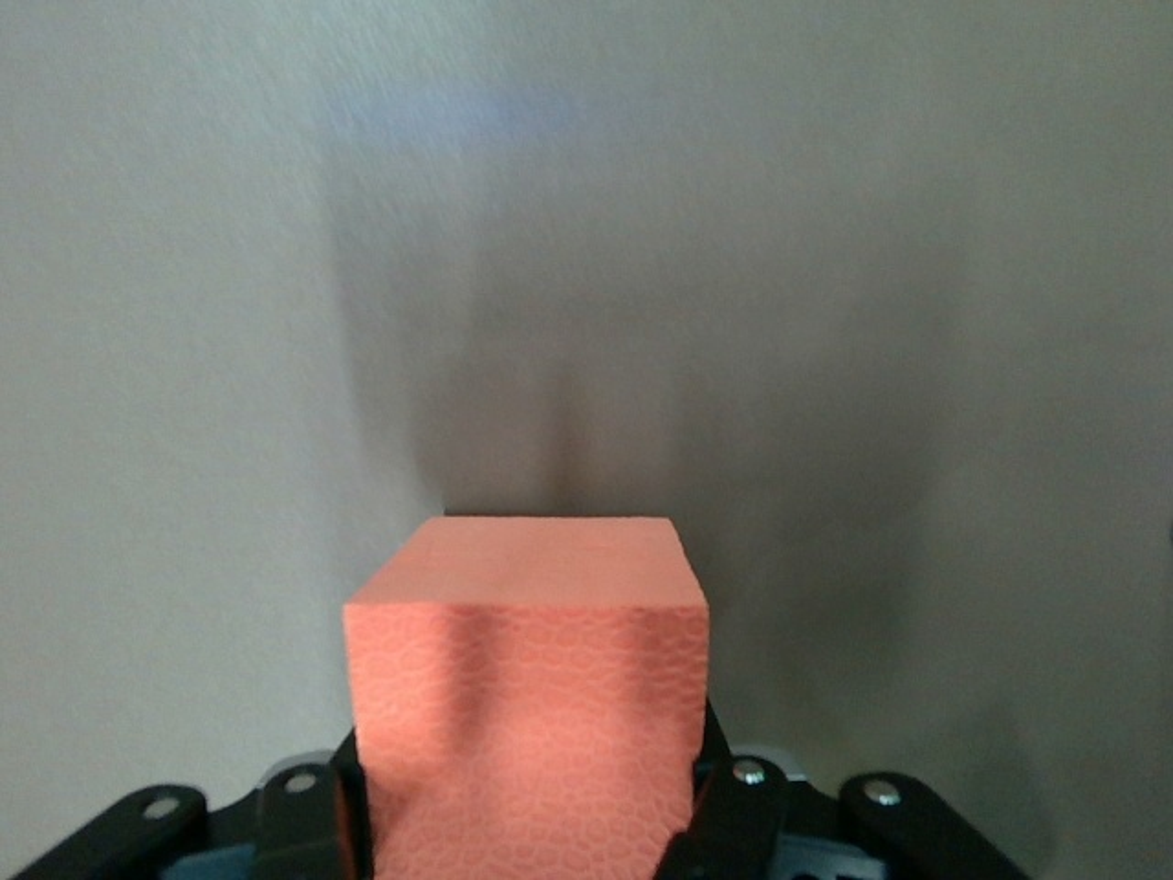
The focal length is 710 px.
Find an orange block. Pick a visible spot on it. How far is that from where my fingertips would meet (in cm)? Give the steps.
Where the fingertips would meet: at (543, 701), depth: about 16.4 cm
Orange block: at (526, 651), depth: about 11.2 cm
Forward = object depth - fingertip depth = 11.2 - 16.4 = -5.2 cm
Right of the fingertips: about 0.1 cm
Down from the fingertips: about -2.7 cm
Straight-line distance = sqrt(forward^2 + right^2 + down^2) = sqrt((-5.2)^2 + 0.1^2 + (-2.7)^2) = 5.9 cm
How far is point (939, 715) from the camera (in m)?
0.21
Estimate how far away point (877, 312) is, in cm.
17.2
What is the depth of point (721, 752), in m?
0.12
